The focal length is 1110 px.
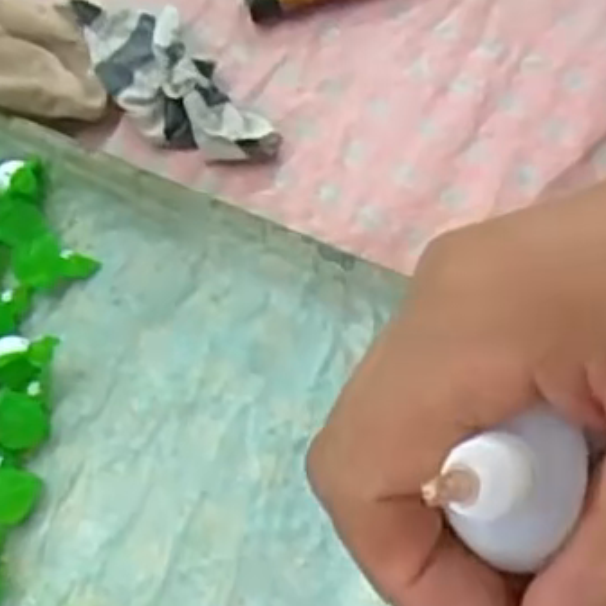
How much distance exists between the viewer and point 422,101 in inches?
15.80

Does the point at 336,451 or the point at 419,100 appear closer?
the point at 336,451

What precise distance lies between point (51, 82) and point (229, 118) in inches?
2.81

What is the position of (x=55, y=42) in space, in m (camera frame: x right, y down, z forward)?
(-0.093, -0.097, 0.411)

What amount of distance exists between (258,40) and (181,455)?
16.4 cm

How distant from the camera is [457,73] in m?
0.406

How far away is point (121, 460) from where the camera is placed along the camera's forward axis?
0.345 m

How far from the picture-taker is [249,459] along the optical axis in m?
0.342

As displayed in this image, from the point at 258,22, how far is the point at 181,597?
214 mm

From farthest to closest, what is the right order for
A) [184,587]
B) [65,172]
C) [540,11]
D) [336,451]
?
[540,11] > [65,172] > [184,587] > [336,451]

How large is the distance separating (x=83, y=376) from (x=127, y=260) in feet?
0.134

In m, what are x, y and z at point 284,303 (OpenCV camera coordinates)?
(-0.006, 0.000, 0.358)

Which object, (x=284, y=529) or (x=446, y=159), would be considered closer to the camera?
(x=284, y=529)

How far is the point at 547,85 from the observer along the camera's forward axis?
15.80 inches

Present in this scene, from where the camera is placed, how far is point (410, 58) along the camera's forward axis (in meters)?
0.410

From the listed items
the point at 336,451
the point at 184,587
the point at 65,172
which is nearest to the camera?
the point at 336,451

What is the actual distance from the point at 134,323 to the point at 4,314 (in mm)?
42

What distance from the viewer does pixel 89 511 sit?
33.9 centimetres

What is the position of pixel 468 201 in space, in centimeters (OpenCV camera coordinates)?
(5.7, -3.5, 38.3)

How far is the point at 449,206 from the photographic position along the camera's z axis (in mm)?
381

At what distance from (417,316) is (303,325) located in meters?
0.139

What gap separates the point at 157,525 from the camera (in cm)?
33.6

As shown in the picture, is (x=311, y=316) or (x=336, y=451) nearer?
(x=336, y=451)
